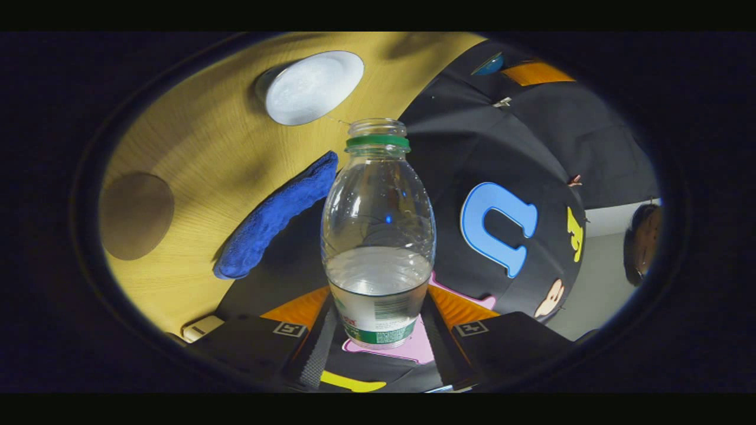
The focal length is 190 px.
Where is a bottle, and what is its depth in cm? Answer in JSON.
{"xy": [379, 223], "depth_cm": 8.7}
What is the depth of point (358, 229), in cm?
8.8
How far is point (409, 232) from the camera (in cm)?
8.8
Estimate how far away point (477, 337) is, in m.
0.060
